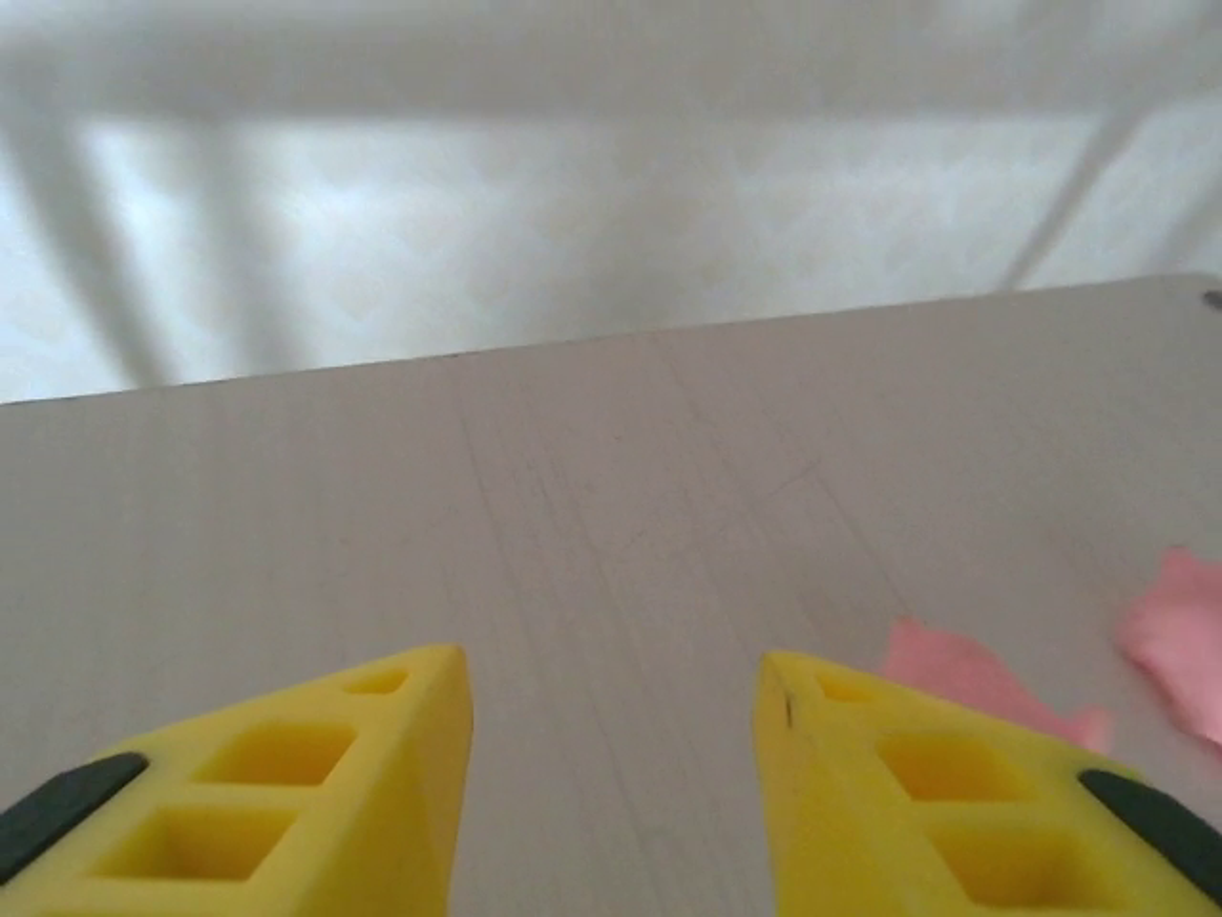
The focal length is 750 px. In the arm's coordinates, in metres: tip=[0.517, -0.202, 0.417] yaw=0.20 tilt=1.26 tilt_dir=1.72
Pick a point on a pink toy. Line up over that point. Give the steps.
Pink toy: at (1169, 635)
Where the gripper would land: (565, 821)
Error right in the image ~ 0.131 m
Error up in the image ~ 0.043 m
Image right, in the arm's axes = (cos(yaw), sin(yaw)) = (cos(0.20), sin(0.20)) = (0.980, 0.199)
Image up, in the arm's axes = (-sin(yaw), cos(yaw)) = (-0.199, 0.980)
Move = error right * image right + error up * image up = 0.131 * (0.980, 0.199) + 0.043 * (-0.199, 0.980) = (0.120, 0.068) m
Goal = tip + move = (0.517, -0.202) + (0.120, 0.068) = (0.637, -0.134) m
Length of the move = sqrt(0.120**2 + 0.068**2) = 0.138 m
Lined up before the move (within 0.02 m)? 0.138 >= 0.02, so no
